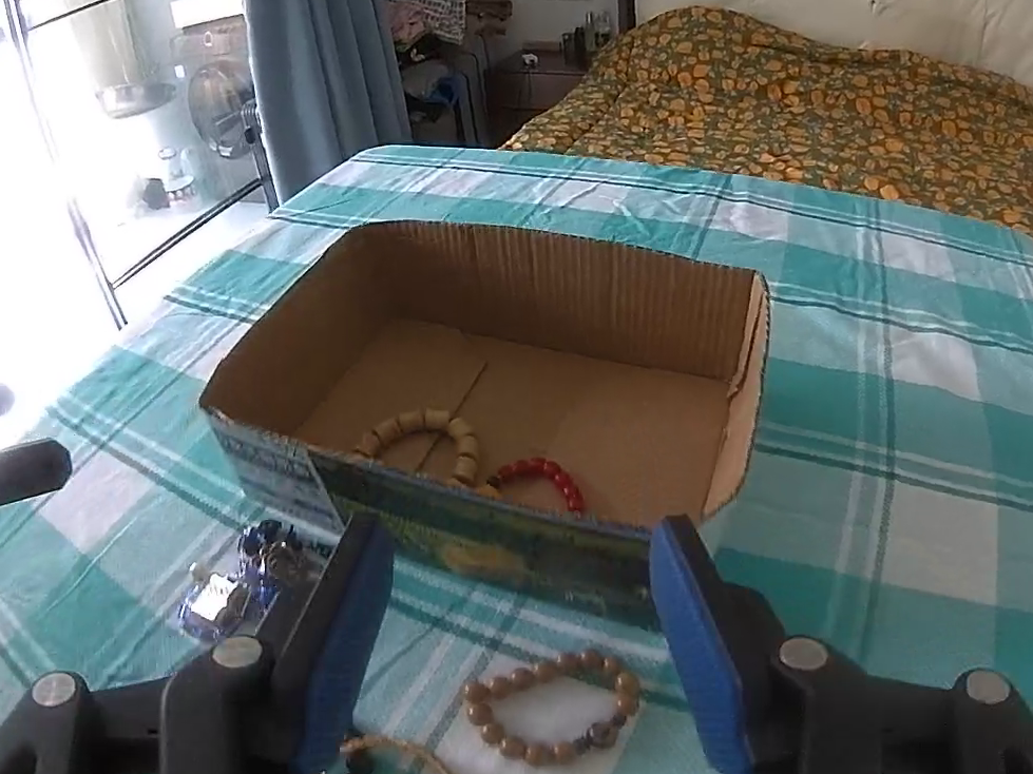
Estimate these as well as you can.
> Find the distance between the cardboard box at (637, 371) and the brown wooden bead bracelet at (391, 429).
~0.172 m
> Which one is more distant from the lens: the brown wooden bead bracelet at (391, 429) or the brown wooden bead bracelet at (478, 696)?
the brown wooden bead bracelet at (391, 429)
